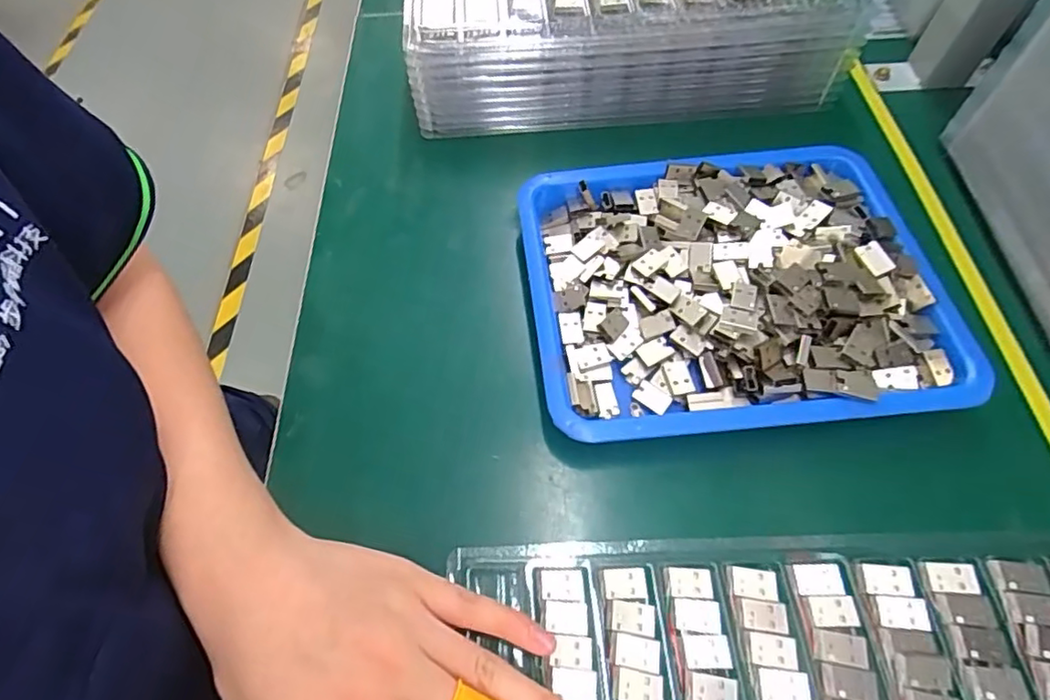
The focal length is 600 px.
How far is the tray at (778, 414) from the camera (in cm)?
33.9
